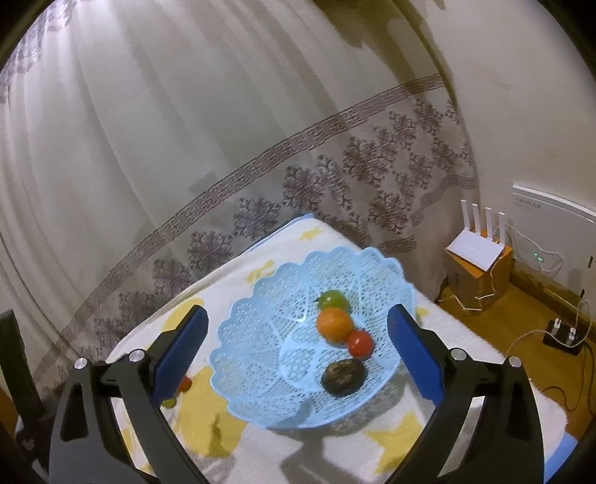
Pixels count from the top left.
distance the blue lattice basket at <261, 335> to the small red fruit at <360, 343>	0.130 metres
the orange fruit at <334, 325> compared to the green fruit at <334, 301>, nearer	The orange fruit
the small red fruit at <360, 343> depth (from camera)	0.188 metres
